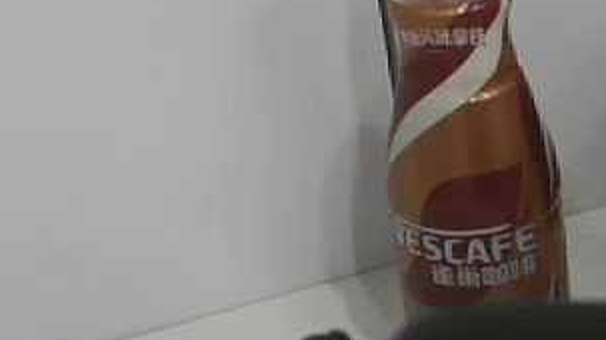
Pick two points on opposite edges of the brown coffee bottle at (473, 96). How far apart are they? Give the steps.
True size ≈ 4.3 cm
Opposite edges: (394, 107), (531, 89)
Size in the image = √((531 − 394)² + (107 − 89)²) = 138 px
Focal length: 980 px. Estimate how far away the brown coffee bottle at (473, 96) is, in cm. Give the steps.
Depth = focal length × true size ÷ size in the image = 980 × 4.3 ÷ 138 = 30.5 cm
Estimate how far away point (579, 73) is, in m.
0.403
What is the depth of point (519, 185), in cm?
30.1
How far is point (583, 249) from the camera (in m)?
0.401
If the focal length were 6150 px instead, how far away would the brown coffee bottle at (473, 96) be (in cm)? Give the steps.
Depth = focal length × true size ÷ size in the image = 6150 × 4.3 ÷ 138 = 191.6 cm
